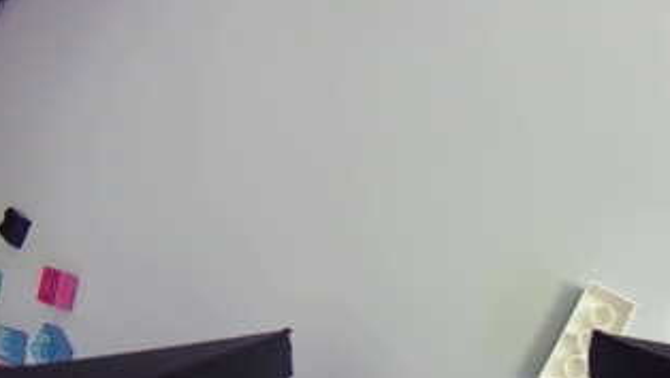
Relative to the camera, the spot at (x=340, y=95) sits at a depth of 37 centimetres.
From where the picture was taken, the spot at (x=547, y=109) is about 31 centimetres away.
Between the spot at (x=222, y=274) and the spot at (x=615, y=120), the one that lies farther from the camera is the spot at (x=222, y=274).
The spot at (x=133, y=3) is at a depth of 53 centimetres.
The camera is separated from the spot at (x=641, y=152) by 28 centimetres.
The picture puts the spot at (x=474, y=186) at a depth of 30 centimetres.
